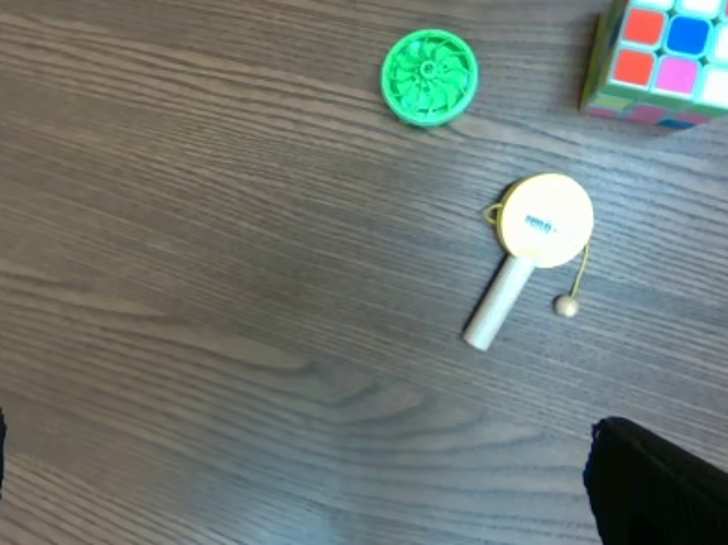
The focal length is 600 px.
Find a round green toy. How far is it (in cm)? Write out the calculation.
Location: (429, 80)
Opposite edges: (394, 113), (464, 42)
Size in the image = √((464 − 394)² + (113 − 42)²) = 100 px
True size ≈ 5.2 cm
Depth = focal length × true size / size in the image = 600 × 5.2 / 100 = 31.2 cm
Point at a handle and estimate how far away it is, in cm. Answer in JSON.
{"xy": [501, 302], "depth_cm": 32.0}
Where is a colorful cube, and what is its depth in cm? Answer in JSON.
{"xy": [679, 47], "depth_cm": 26.7}
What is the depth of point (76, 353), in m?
0.387
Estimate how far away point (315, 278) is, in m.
0.356
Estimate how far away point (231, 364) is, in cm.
36.5
